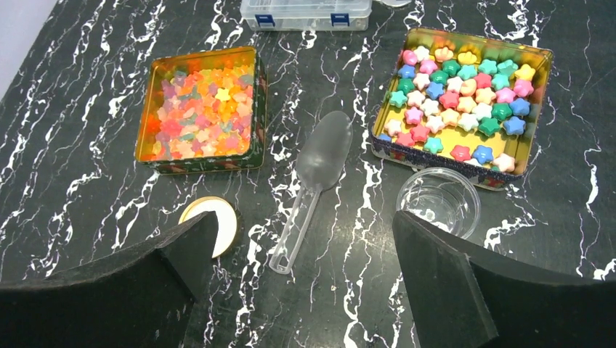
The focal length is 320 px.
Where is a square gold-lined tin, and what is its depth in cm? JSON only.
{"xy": [495, 50], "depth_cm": 40.1}
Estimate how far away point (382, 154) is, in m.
0.403
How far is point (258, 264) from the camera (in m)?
0.405
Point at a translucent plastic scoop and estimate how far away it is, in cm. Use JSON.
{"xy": [322, 157], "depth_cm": 39.2}
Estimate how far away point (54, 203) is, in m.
0.496
